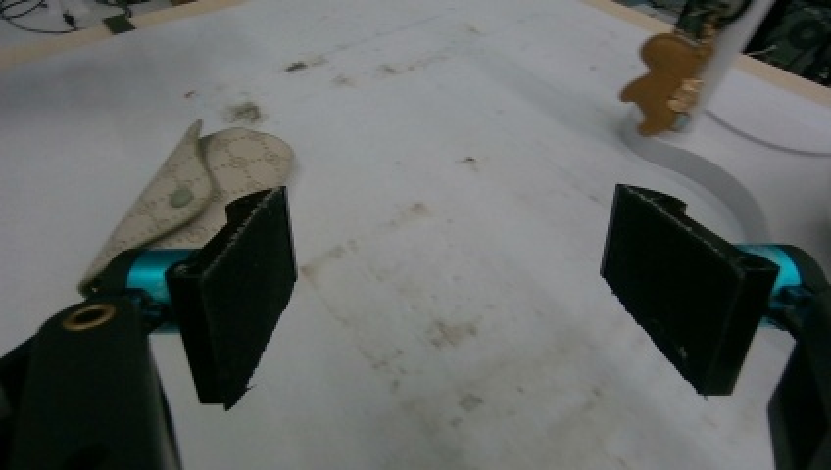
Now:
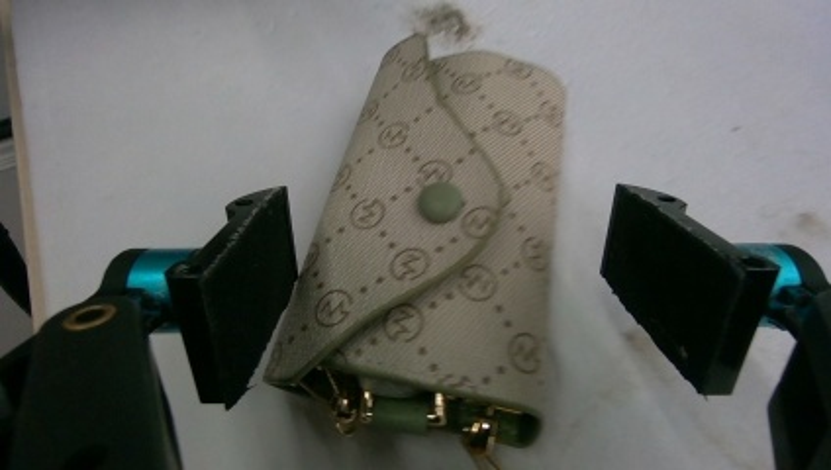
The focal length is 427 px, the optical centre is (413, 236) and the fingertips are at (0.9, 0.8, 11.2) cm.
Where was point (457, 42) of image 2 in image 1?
[251, 124]
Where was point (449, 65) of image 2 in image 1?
[218, 135]
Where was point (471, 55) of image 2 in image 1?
[234, 130]
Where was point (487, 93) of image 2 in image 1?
[230, 148]
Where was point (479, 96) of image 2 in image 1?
[225, 150]
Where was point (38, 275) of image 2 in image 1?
out of view
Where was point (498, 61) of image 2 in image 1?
[245, 132]
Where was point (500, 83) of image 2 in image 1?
[240, 144]
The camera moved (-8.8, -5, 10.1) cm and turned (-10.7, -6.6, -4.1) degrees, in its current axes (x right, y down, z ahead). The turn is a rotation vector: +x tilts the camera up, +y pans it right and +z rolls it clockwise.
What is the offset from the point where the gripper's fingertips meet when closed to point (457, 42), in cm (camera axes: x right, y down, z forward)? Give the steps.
Match in image 1: (251, 124)
Lens distortion: small
With the camera's turn undone = (251, 124) rotated by (10.7, 6.6, 4.1) degrees = (307, 29)
Parallax in x = 307 − 457 = -150 px
Pixels from centre = 307 − 413 = -106 px
Depth = (focal length × move right − pixels from centre × move ahead) ÷ parallax = (427 × (-8.8) − (-106) × 10.1) ÷ (-150) = (-3757.6 − (-1070.6)) ÷ (-150) = -2687 ÷ (-150) = 17.9 cm
Right of the camera = (x − centre x) × depth ÷ focal length = (457 − 413) × 17.9 ÷ 427 = 1.8 cm
Down from the camera = (y − centre y) × depth ÷ focal length = (42 − 236) × 17.9 ÷ 427 = -8.1 cm
From the fingertips = (right, down, depth) − fingertips = (1.8, -8.1, 17.9) − (0.9, 0.8, 11.2) = (0.9, -8.9, 6.7) cm
Between the fingers? no
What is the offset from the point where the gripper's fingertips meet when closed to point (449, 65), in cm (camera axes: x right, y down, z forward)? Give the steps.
Match in image 1: (218, 135)
Lens distortion: small
With the camera's turn undone = (218, 135) rotated by (10.7, 6.6, 4.1) degrees = (275, 40)
Parallax in x = 275 − 449 = -174 px
Pixels from centre = 275 − 413 = -138 px
Depth = (focal length × move right − pixels from centre × move ahead) ÷ parallax = (427 × (-8.8) − (-138) × 10.1) ÷ (-174) = (-3757.6 − (-1393.8)) ÷ (-174) = -2363.8 ÷ (-174) = 13.6 cm
Right of the camera = (x − centre x) × depth ÷ focal length = (449 − 413) × 13.6 ÷ 427 = 1.1 cm
Down from the camera = (y − centre y) × depth ÷ focal length = (65 − 236) × 13.6 ÷ 427 = -5.4 cm
From the fingertips = (right, down, depth) − fingertips = (1.1, -5.4, 13.6) − (0.9, 0.8, 11.2) = (0.2, -6.2, 2.4) cm
Between the fingers? no
